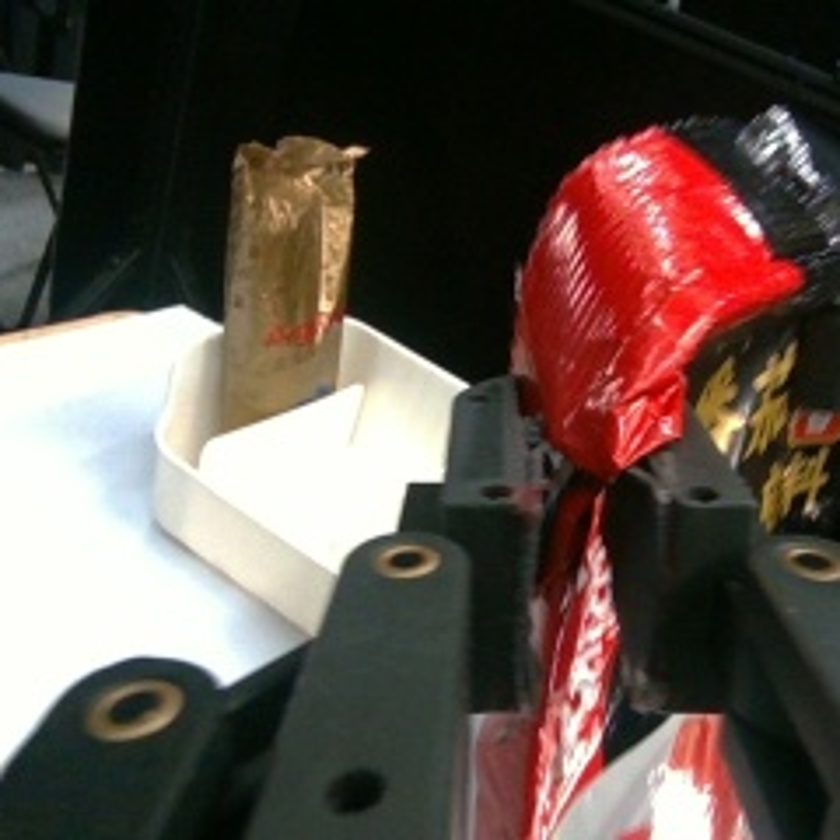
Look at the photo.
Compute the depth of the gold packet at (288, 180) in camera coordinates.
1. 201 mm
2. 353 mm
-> 2
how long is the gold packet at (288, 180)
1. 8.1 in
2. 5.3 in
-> 2
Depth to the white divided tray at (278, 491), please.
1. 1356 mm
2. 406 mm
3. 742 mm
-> 2
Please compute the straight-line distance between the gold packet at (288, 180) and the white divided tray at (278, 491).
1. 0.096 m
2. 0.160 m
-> 2
